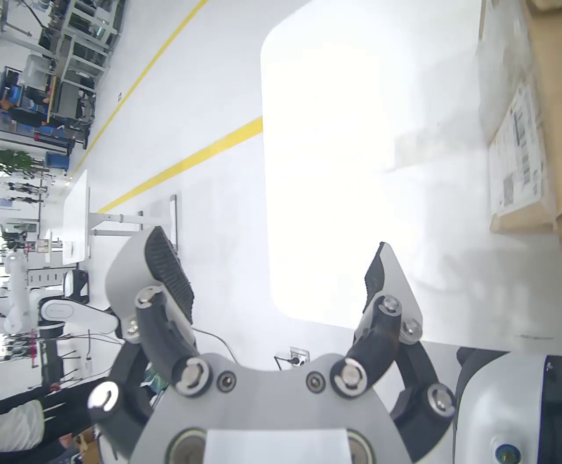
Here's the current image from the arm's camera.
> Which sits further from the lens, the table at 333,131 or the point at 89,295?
point at 89,295
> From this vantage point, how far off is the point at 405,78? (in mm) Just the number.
277
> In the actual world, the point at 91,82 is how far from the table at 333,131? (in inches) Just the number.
227.4
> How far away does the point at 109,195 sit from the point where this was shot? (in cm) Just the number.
290.5
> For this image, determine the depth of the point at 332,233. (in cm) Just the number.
33.8
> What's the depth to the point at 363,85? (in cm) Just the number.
31.1
